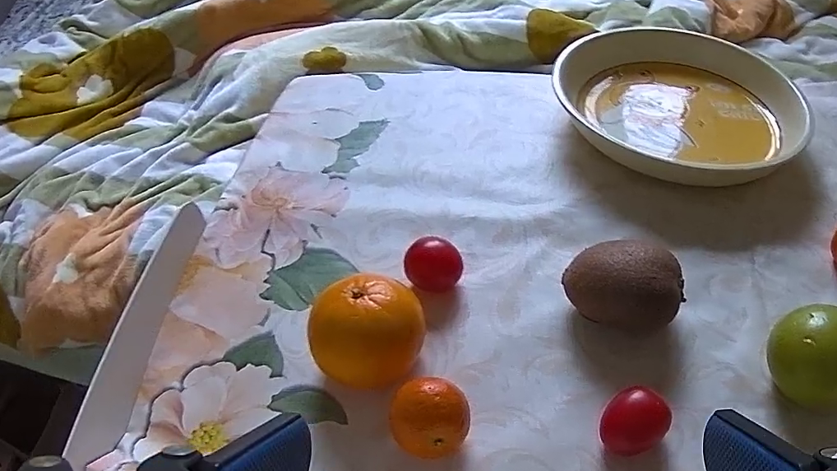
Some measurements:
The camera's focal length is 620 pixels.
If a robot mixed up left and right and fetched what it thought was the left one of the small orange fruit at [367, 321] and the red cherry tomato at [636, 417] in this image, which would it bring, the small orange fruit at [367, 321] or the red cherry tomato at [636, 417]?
the red cherry tomato
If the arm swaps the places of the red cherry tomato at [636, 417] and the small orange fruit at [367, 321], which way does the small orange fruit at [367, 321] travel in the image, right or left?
right
